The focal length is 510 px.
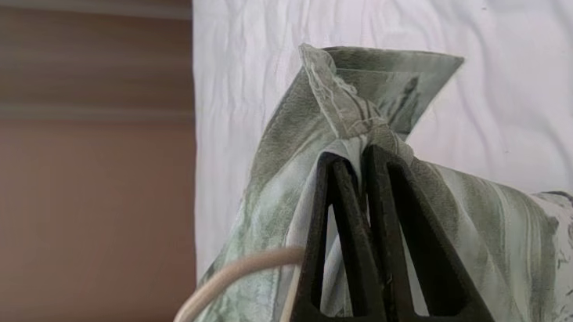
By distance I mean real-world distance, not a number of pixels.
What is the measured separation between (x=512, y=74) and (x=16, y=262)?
5.312 ft

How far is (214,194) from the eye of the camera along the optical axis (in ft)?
2.751

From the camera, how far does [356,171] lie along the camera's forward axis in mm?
117

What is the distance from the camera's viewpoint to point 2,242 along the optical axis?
1540 millimetres

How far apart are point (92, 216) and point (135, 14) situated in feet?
2.067

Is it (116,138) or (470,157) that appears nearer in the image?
(470,157)

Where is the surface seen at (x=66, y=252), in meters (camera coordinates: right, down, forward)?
(-0.677, 0.285, 1.603)

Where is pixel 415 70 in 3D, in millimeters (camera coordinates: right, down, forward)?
(41, -28, 158)

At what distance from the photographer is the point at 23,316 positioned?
1579 millimetres

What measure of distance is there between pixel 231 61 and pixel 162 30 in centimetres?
94.3

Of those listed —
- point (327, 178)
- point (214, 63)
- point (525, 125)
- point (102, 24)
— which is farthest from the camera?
point (102, 24)

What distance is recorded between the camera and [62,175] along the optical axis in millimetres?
1568

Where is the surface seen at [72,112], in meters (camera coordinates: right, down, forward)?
(-0.628, -0.141, 1.549)

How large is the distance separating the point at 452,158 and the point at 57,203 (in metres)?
1.485

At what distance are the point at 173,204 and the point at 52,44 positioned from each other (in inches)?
23.41

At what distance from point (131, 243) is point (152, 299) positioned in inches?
8.28

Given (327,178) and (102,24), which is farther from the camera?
(102,24)

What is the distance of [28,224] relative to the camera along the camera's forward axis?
1558 millimetres

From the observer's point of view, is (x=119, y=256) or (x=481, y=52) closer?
(x=481, y=52)

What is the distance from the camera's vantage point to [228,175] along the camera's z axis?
0.779 metres

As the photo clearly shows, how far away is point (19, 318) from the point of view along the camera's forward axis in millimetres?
1573

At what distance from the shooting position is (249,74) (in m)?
0.680

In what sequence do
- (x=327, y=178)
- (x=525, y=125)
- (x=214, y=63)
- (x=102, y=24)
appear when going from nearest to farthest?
(x=327, y=178) < (x=525, y=125) < (x=214, y=63) < (x=102, y=24)
